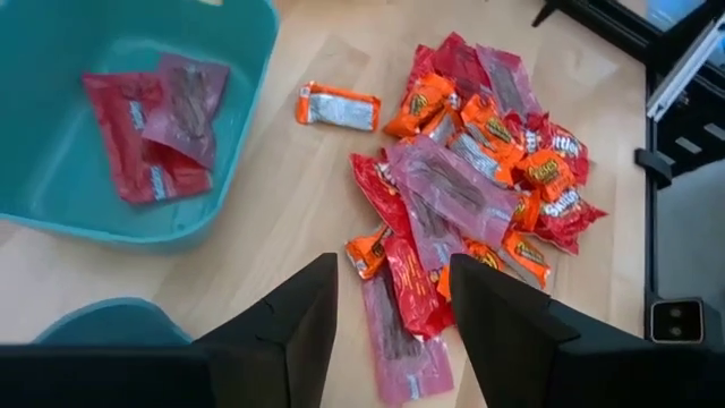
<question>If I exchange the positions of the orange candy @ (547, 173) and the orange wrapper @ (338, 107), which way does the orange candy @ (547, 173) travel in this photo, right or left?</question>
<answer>left</answer>
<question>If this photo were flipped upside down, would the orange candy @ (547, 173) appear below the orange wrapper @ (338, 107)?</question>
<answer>no</answer>
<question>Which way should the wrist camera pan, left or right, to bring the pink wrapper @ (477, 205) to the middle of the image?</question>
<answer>right</answer>
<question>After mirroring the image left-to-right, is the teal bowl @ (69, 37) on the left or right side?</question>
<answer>right</answer>
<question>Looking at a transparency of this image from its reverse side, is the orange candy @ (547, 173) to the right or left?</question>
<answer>left</answer>
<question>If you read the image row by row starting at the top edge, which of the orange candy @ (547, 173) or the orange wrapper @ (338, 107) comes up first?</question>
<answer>the orange wrapper</answer>
